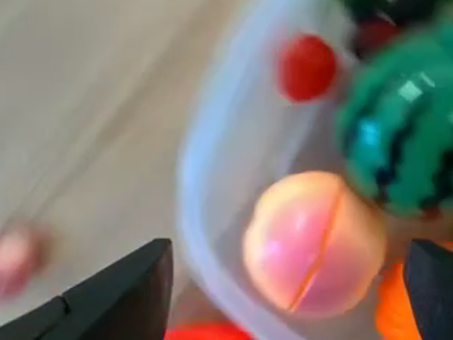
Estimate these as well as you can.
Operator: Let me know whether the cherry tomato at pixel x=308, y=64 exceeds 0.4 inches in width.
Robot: Yes.
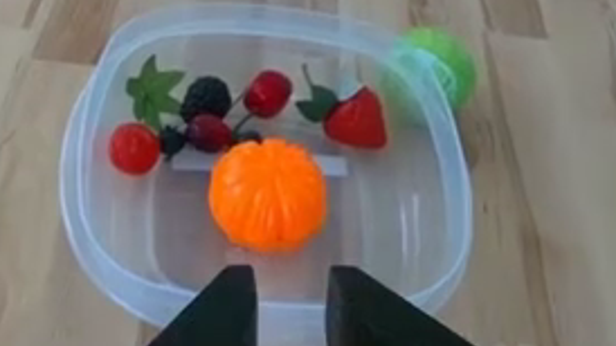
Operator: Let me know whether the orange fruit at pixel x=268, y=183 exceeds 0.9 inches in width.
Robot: Yes.
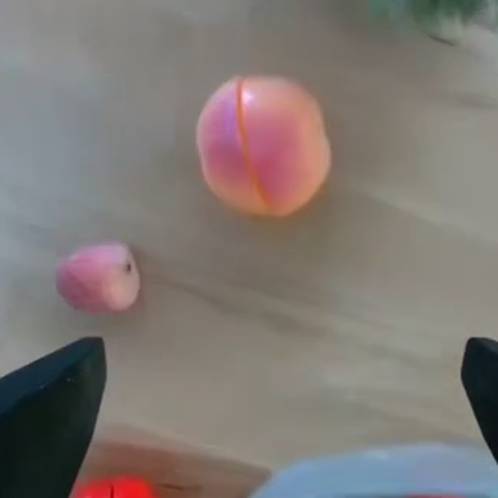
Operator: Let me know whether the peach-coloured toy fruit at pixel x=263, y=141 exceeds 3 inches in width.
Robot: No.
